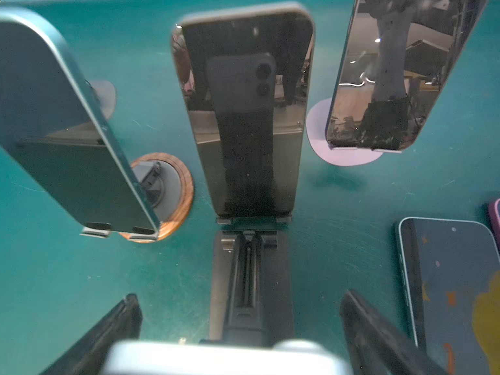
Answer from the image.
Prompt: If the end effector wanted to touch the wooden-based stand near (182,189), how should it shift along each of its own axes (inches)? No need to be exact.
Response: You'd move 2 inches left, 1 inch down and 5 inches forward.

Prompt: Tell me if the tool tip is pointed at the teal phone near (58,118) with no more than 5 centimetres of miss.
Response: Nope.

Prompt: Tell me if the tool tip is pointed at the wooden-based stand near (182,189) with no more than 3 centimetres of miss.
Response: Nope.

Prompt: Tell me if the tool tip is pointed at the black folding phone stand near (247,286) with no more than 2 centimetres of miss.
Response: Nope.

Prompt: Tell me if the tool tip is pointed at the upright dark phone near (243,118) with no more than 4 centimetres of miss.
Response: Nope.

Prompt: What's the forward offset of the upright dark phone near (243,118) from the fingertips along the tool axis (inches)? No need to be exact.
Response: It's 3 inches.

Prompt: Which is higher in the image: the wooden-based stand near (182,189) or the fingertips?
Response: In the image, the wooden-based stand near (182,189) appears higher than the fingertips.

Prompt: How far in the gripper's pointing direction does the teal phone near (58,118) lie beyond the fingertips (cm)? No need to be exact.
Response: It's 5 centimetres.

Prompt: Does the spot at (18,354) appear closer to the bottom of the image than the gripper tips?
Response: Yep.

